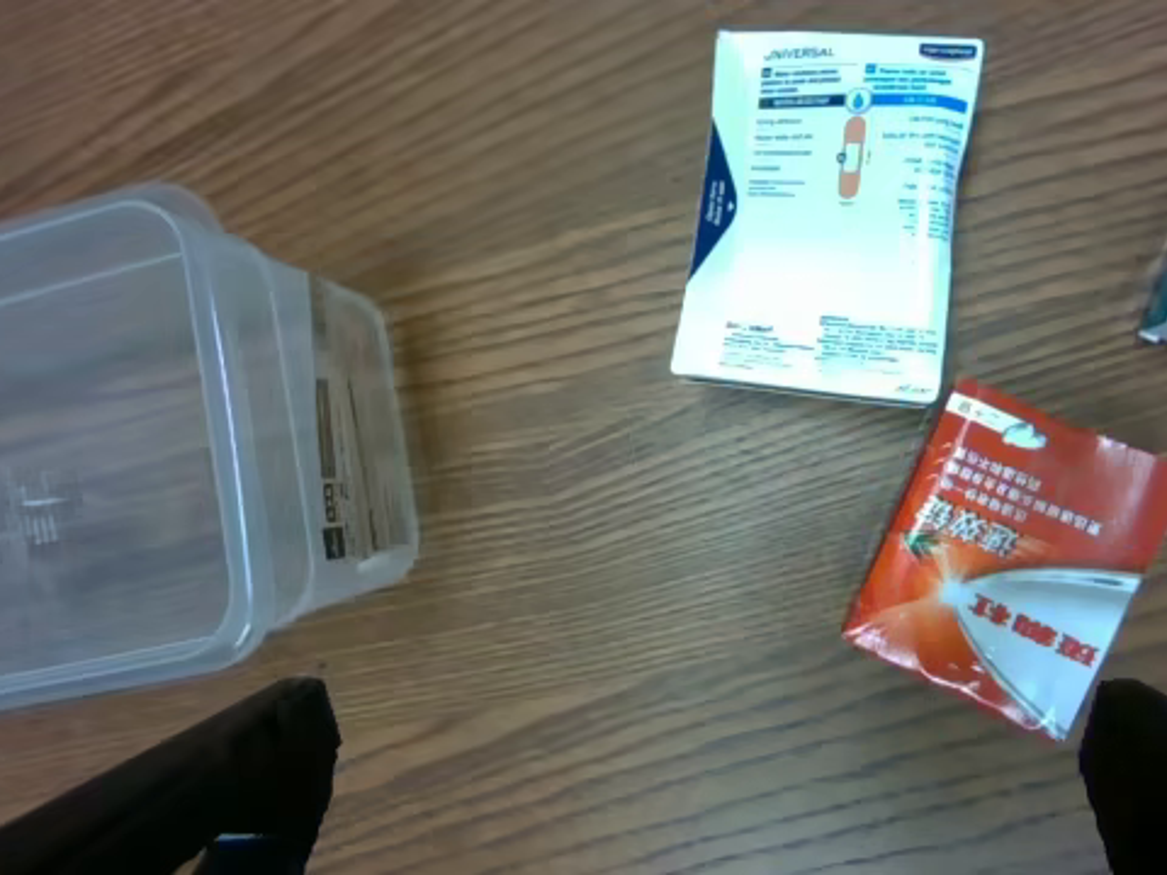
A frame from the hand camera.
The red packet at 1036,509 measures 7 cm across.
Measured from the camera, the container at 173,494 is 33 cm away.
